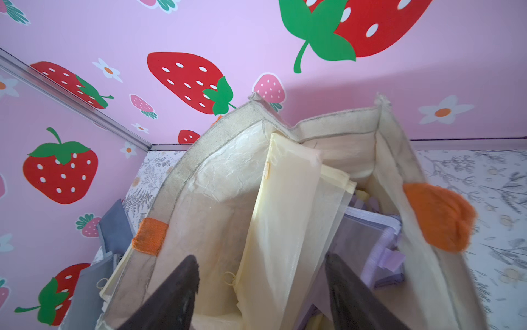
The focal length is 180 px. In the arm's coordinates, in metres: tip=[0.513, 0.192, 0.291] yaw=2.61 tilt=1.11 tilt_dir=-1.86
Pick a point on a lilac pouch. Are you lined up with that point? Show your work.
Lilac pouch: at (371, 242)
Where the gripper would land if lowered straight down: (315, 282)
Error right in the picture: about 0.064 m
Error up in the picture: about 0.037 m
Picture right, in the arm's axes = (cos(yaw), sin(yaw)) = (cos(2.61), sin(2.61)) = (-0.862, 0.507)
Picture up, in the arm's axes = (-sin(yaw), cos(yaw)) = (-0.507, -0.862)
Move = error right * picture right + error up * picture up = 0.064 * (-0.862, 0.507) + 0.037 * (-0.507, -0.862) = (-0.074, 0.001) m
Target = tip + move = (0.513, 0.192) + (-0.074, 0.001) = (0.439, 0.193) m
Length of the move = sqrt((-0.074)^2 + 0.001^2) = 0.074 m
Lined up (within 0.02 m)? 0.074 >= 0.02, so no
